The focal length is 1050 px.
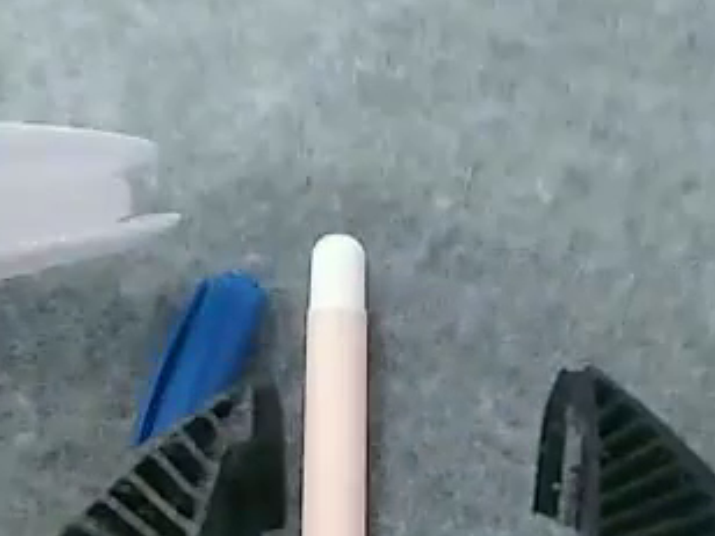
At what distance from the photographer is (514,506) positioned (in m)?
0.200

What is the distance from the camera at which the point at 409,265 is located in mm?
214

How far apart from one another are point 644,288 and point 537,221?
0.025 meters

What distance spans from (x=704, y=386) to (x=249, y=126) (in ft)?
0.351

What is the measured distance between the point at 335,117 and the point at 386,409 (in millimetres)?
63

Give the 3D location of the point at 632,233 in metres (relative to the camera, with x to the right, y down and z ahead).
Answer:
(0.055, -0.007, 0.212)

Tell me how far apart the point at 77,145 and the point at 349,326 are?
2.48 inches

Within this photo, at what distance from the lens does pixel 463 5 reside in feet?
0.752

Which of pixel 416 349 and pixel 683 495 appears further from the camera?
pixel 416 349

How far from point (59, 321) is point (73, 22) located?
69mm

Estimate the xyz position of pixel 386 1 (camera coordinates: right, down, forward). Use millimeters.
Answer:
(6, -58, 231)

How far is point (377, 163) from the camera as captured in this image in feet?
0.725

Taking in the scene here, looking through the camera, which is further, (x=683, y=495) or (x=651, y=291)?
(x=651, y=291)

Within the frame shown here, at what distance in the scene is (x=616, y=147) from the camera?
8.54 inches

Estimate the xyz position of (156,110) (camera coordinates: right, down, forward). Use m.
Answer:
(-0.043, -0.034, 0.229)

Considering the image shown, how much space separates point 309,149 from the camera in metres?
0.223

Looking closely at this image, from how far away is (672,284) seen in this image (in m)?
0.208

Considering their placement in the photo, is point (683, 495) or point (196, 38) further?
point (196, 38)

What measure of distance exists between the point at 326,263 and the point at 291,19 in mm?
59

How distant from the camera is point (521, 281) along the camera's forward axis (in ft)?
0.692

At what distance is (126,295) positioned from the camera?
0.218m
